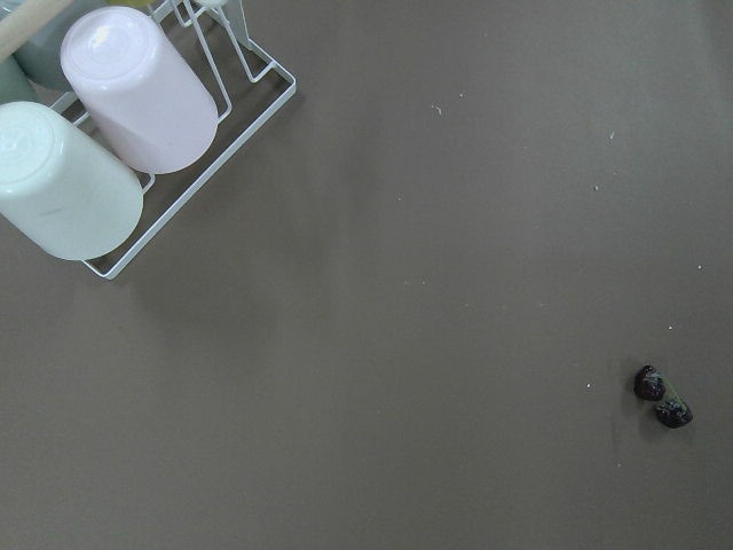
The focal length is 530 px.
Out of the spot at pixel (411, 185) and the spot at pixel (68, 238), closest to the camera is the spot at pixel (68, 238).
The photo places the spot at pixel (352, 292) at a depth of 17 inches.
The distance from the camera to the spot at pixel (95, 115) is 12 inches.
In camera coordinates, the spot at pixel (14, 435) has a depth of 16 inches.
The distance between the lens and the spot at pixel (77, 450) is 16 inches.
